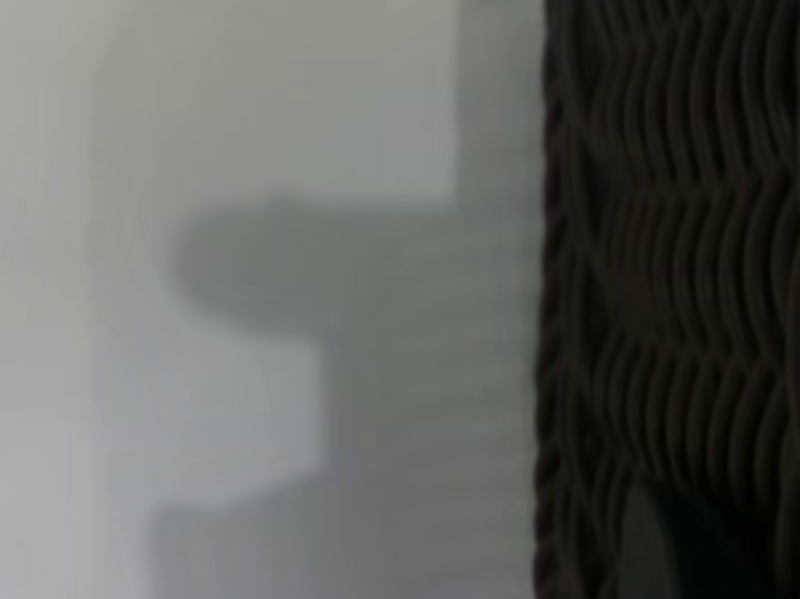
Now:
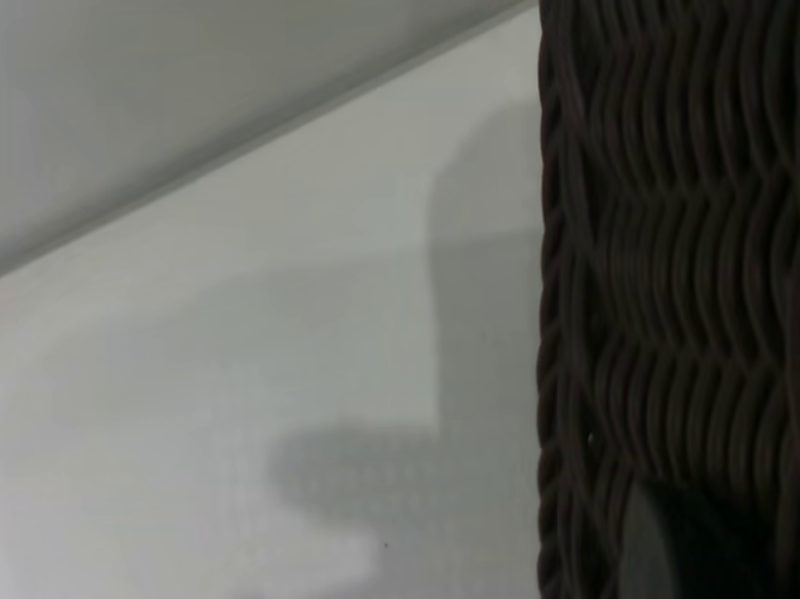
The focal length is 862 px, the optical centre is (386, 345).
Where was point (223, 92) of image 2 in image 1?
out of view
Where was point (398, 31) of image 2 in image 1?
out of view
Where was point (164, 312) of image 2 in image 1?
out of view
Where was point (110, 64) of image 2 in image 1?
out of view
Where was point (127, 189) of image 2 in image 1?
out of view
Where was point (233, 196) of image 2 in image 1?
out of view
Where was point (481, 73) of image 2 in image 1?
out of view
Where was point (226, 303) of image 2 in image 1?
out of view
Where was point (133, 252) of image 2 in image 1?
out of view
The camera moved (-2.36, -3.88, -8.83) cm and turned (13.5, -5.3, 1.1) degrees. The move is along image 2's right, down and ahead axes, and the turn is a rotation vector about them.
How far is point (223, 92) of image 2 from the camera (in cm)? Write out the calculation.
In image 1: out of view, so can't triangulate
Estimated depth: about 34.2 cm
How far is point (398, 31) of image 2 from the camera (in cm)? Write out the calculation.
In image 1: out of view, so can't triangulate
Estimated depth: about 35.2 cm
